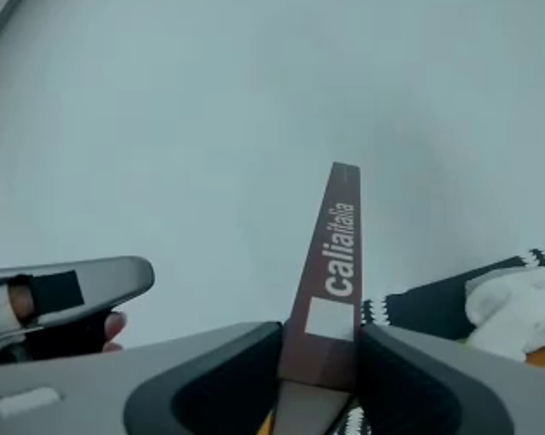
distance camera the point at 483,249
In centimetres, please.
Around 58.6cm.
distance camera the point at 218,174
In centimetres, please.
I'd say 80.7cm.
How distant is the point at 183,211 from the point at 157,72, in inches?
They're about 18.9in apart.
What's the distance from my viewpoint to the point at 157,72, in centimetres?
About 81.2cm from the camera.
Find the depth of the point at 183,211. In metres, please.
Close to 0.883m.
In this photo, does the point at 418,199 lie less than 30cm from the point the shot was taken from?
no
